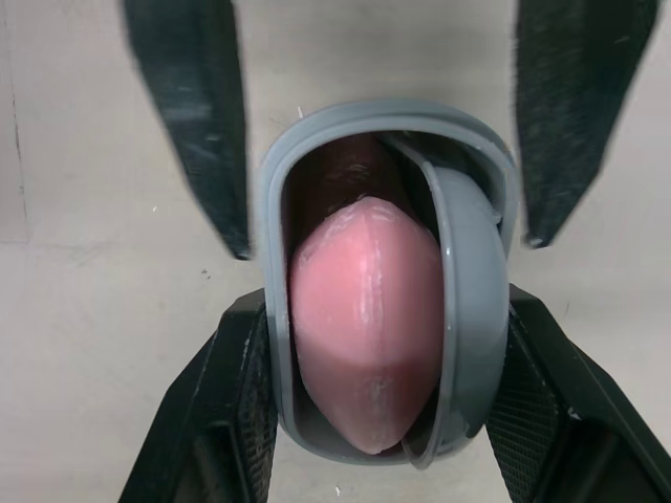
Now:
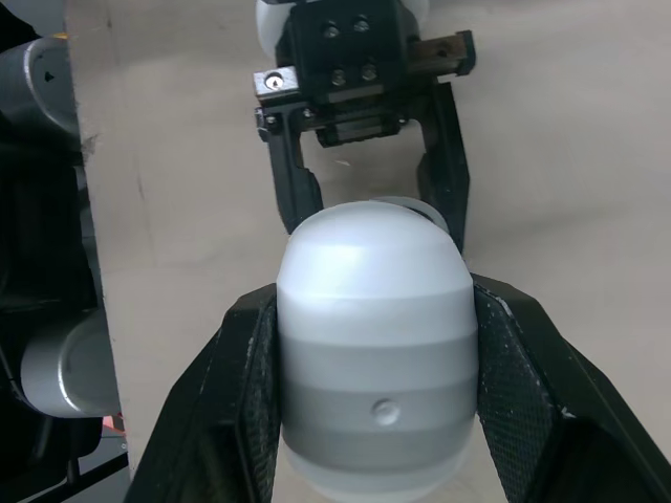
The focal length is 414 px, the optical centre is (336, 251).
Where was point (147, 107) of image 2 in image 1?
[45, 44]
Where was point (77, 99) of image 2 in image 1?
out of view
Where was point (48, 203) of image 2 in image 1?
out of view
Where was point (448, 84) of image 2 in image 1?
moved
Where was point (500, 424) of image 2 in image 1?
on the gripper
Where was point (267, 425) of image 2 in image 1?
on the gripper
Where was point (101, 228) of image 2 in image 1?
out of view
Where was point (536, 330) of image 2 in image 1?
on the gripper
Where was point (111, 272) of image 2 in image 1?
out of view
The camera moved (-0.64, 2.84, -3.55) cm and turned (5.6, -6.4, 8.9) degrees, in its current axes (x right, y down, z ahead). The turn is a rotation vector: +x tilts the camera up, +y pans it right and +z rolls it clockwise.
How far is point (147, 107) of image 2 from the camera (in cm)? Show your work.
In image 1: (45, 44)
Lens distortion: small
Corrected for the turn = (45, 44) rotated by (-5.6, 6.4, -8.9) degrees = (96, 143)
Disparity in x = 96 - 147 = -51 px
Pixels from centre = 96 - 336 = -240 px
Depth = (focal length × move right - pixels from centre × move ahead) / disparity = (414 × (-0.64) - (-240) × (-3.55)) / (-51) = (-264.96 - 852) / (-51) = -1116.96 / (-51) = 21.9 cm
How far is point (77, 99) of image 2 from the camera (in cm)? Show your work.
In image 1: out of view, so can't triangulate
Estimated depth ≈ 22.1 cm
